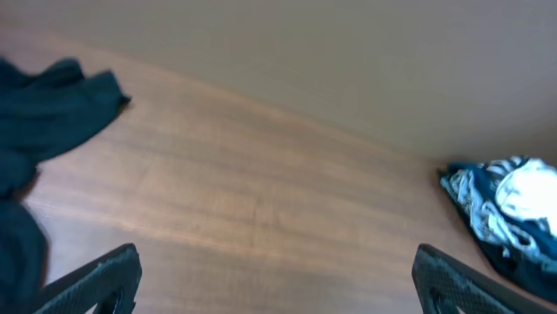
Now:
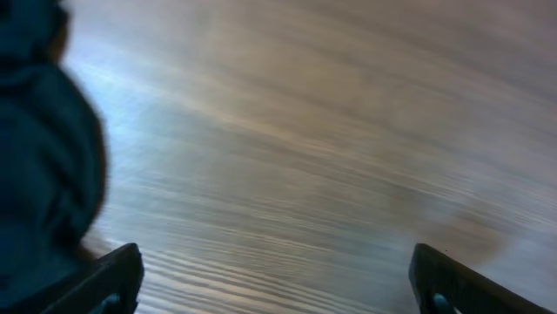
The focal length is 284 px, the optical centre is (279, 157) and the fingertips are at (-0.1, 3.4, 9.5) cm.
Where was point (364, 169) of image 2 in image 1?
[271, 260]
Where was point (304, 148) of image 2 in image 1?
[223, 249]
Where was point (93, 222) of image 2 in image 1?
out of view
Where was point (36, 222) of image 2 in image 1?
out of view
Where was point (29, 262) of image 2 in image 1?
out of view
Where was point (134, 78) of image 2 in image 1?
[85, 209]
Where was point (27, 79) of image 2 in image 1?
out of view
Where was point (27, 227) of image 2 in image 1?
out of view
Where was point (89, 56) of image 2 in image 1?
[49, 197]
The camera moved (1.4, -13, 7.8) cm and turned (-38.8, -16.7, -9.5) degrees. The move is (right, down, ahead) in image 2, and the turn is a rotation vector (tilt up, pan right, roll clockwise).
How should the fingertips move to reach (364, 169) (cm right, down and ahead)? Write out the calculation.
Match in image 1: (271, 260)
Lens distortion: small
With the camera's turn undone = (271, 260) rotated by (38.8, 16.7, 9.5) degrees = (358, 64)
Parallax in y = 64 - 169 = -105 px
Pixels from centre = 64 - 157 = -93 px
Depth = (focal length * move down - pixels from centre * move ahead) / parallax = (284 * (-13) - (-93) * 7.8) / (-105) = (-3692 - (-725.4)) / (-105) = -2966.6 / (-105) = 28.3 cm
Right of the camera = (x - centre x) * depth / focal length = (364 - 279) * 28.3 / 284 = 8.5 cm
Down from the camera = (y - centre y) * depth / focal length = (169 - 157) * 28.3 / 284 = 1.2 cm
From the fingertips = (right, down, depth) - fingertips = (8.5, 1.2, 28.3) - (-0.1, 3.4, 9.5) = (8.6, -2.2, 18.8) cm
Is that point where the fingertips would close? no
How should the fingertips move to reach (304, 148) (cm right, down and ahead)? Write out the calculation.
Match in image 1: (223, 249)
Lens distortion: small
With the camera's turn undone = (223, 249) rotated by (38.8, 16.7, 9.5) degrees = (311, 45)
Parallax in y = 45 - 148 = -103 px
Pixels from centre = 45 - 157 = -112 px
Depth = (focal length * move down - pixels from centre * move ahead) / parallax = (284 * (-13) - (-112) * 7.8) / (-103) = (-3692 - (-873.6)) / (-103) = -2818.4 / (-103) = 27.4 cm
Right of the camera = (x - centre x) * depth / focal length = (304 - 279) * 27.4 / 284 = 2.4 cm
Down from the camera = (y - centre y) * depth / focal length = (148 - 157) * 27.4 / 284 = -0.9 cm
From the fingertips = (right, down, depth) - fingertips = (2.4, -0.9, 27.4) - (-0.1, 3.4, 9.5) = (2.5, -4.3, 17.9) cm
Is that point where the fingertips would close? no
